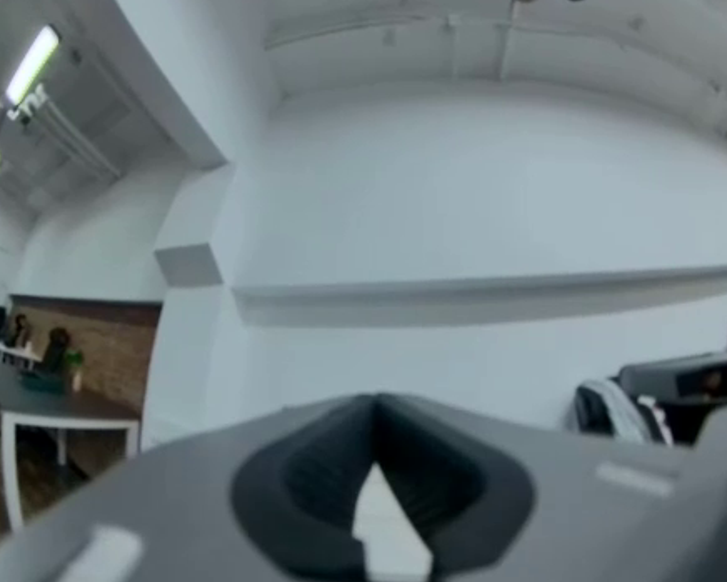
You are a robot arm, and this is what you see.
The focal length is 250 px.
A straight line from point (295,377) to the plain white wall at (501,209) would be 1159 millimetres long.
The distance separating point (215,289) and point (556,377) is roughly 1516 millimetres.
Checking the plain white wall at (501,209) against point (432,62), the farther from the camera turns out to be point (432,62).
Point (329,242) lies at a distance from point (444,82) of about 1508 millimetres.
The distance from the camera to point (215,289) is 1060 millimetres.
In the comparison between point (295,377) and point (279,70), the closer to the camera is point (295,377).
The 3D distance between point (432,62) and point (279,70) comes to 1134 millimetres.
